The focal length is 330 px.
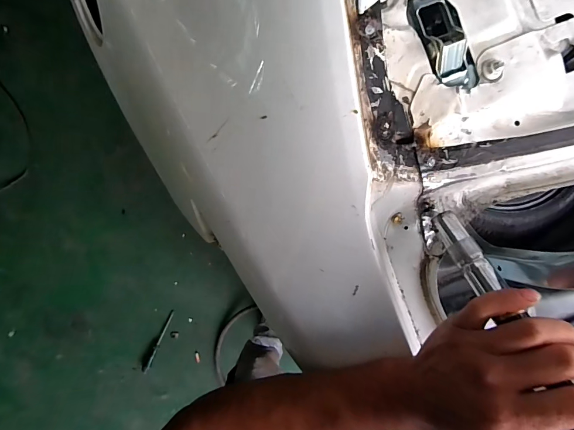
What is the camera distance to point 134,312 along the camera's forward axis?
1.382 metres

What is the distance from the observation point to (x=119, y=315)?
1379mm

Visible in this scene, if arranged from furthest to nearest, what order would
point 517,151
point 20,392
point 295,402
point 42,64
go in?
point 20,392
point 42,64
point 295,402
point 517,151

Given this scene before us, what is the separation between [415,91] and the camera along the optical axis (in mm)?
260

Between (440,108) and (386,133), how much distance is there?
0.045 meters

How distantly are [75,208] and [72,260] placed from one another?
0.230 metres

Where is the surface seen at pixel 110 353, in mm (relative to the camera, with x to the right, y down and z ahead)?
(-761, 600, 1405)

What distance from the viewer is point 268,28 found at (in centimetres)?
24.3

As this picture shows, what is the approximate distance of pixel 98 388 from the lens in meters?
1.400

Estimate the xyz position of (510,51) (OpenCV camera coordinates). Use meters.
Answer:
(0.181, -0.132, 0.264)

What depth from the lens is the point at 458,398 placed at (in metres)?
0.235

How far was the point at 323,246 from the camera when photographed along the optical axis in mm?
298

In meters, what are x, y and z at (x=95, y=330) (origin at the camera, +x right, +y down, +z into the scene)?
(-0.820, 0.496, 1.388)

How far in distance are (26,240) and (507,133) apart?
1.781 m

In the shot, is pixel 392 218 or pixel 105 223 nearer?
pixel 392 218

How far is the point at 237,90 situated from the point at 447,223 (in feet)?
0.713

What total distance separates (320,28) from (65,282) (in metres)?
1.600

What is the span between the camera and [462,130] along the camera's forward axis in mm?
269

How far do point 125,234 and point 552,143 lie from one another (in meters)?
1.451

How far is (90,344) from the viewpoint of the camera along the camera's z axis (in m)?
1.394

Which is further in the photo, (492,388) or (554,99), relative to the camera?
(554,99)

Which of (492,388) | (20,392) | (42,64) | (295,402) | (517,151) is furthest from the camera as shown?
(20,392)

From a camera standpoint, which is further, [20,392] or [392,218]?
[20,392]
